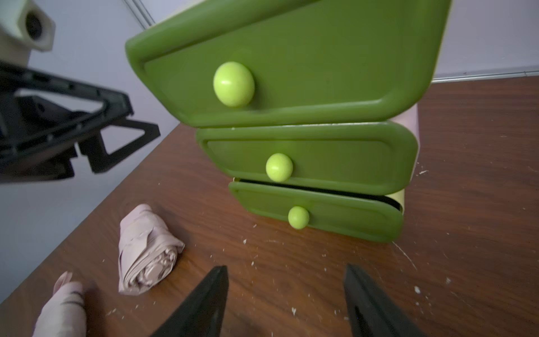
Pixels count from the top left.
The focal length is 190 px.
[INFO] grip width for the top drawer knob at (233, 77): 2.5 centimetres
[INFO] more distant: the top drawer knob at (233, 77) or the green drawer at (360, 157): the green drawer
